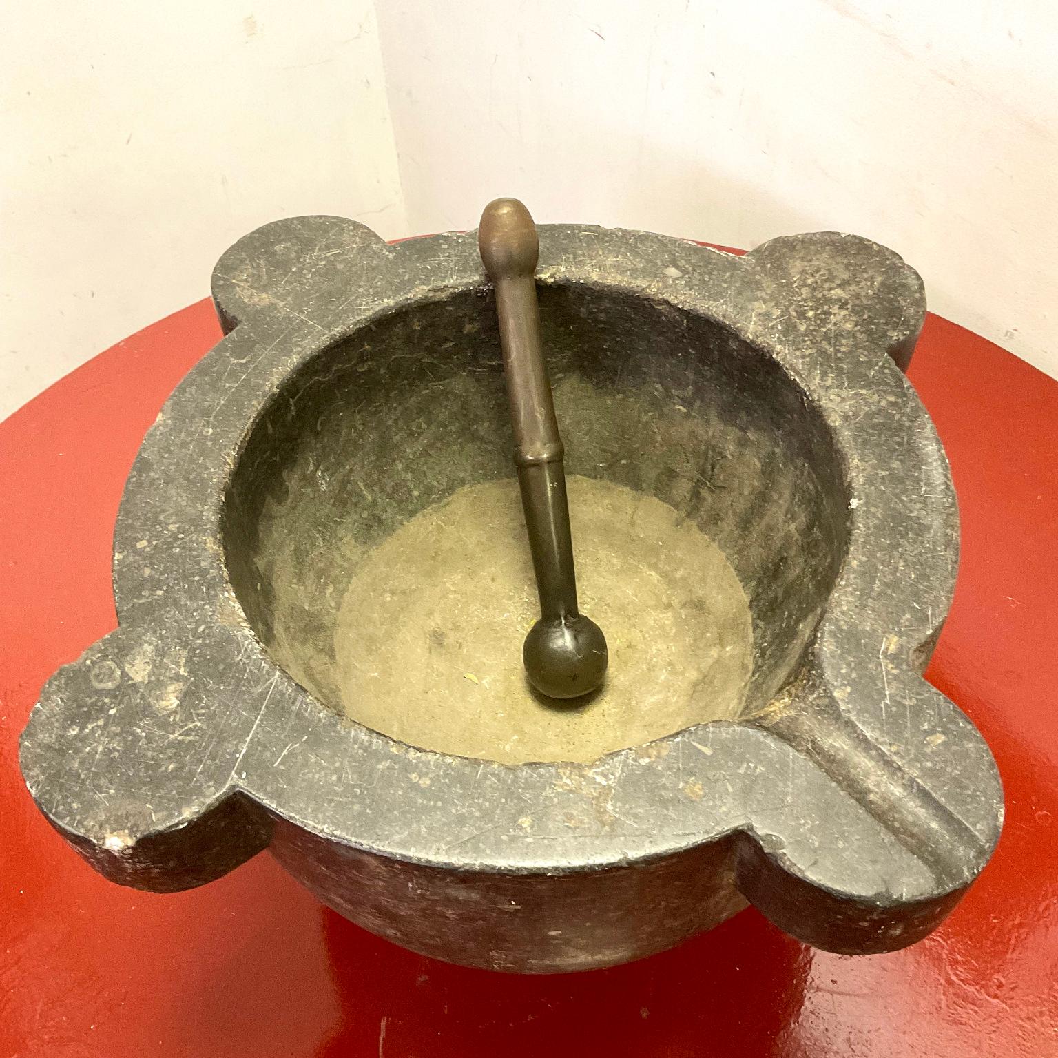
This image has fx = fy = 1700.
estimated width of the pestle ball end near column 565, row 657 (centimetres): 4.5
estimated depth of the pestle ball end near column 565, row 657 (centimetres): 91.6
